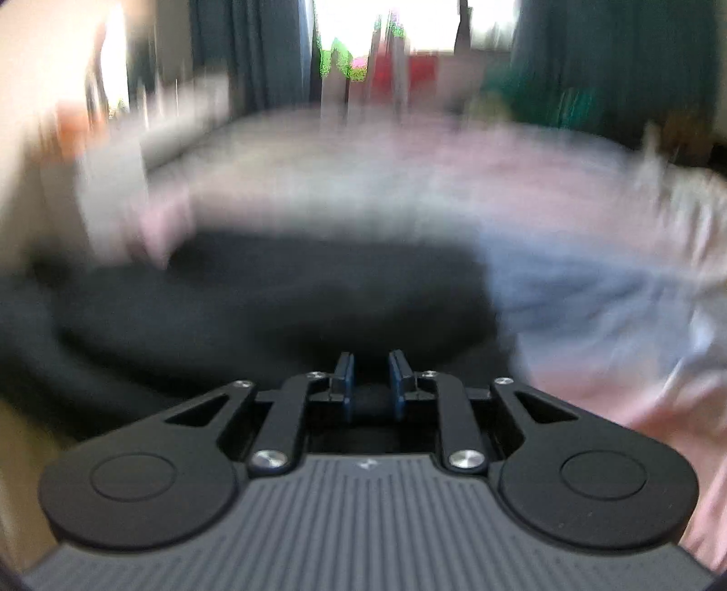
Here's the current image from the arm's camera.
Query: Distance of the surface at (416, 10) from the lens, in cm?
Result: Close to 143.4 cm.
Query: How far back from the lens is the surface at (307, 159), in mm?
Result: Estimated at 571 mm.
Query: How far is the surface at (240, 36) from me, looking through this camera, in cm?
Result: Somewhere near 152.5 cm.
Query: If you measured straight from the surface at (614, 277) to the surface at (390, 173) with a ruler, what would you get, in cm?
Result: I get 36.7 cm.
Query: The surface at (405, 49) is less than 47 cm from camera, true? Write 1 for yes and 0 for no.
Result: 0
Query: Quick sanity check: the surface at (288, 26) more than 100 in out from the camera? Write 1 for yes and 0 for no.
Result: 0
